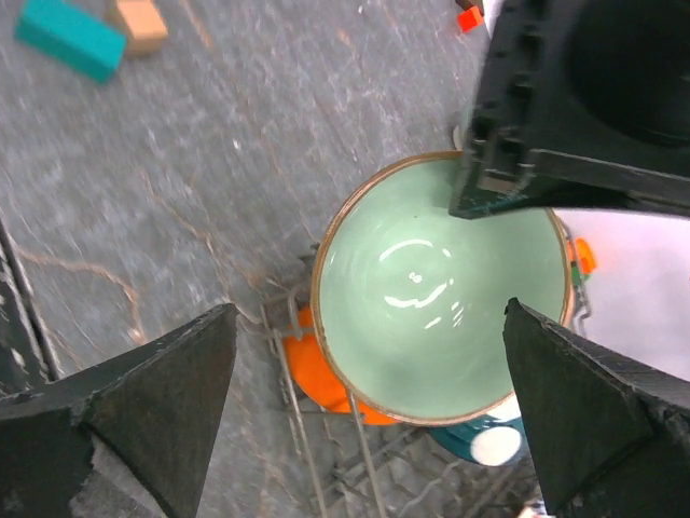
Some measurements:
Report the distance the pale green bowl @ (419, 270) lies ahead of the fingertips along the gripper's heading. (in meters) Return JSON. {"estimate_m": 0.06}
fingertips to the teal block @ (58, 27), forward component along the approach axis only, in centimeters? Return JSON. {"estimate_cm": 19}
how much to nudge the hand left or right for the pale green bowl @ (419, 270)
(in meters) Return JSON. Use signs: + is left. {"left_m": -0.02}
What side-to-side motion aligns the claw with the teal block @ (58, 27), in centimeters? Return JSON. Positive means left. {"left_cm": 18}
